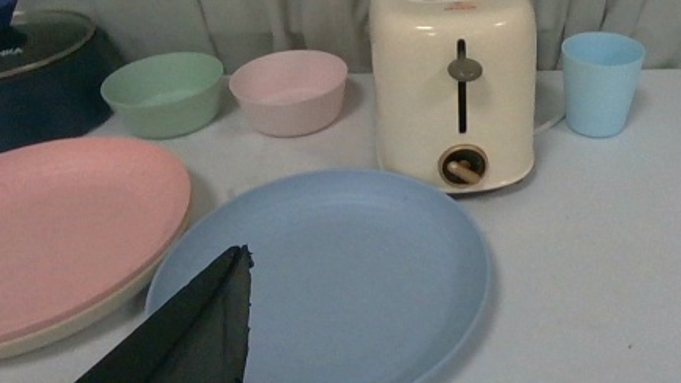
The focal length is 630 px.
To center on the blue plate at [371, 275], the arm must translate left.
Seen from the hand camera, aiming at the blue plate at [371, 275] calls for a shift down.
To be level with the blue plate at [371, 275], the gripper must still advance 25 cm.
